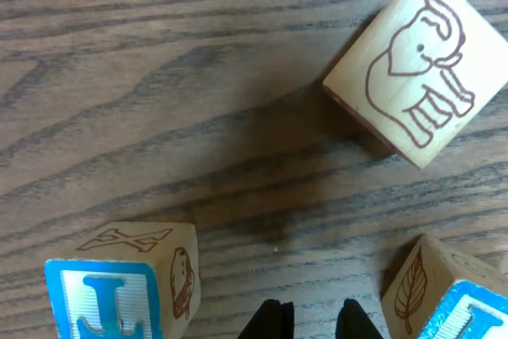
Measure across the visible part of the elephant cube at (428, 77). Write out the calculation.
Actual span ≈ 2.9 cm
Opposite edges: (372, 23), (471, 118)
Span in the image = √((471 − 372)² + (118 − 23)²) = 137 px
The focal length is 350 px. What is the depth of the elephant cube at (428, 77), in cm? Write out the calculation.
Distance = focal length × actual span / span in the image = 350 × 2.9 / 137 = 7.4 cm
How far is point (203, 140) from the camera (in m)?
0.111
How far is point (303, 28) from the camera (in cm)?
10.0
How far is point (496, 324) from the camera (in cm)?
8.7
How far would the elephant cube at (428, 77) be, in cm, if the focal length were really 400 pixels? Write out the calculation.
Distance = focal length × actual span / span in the image = 400 × 2.9 / 137 = 8.5 cm
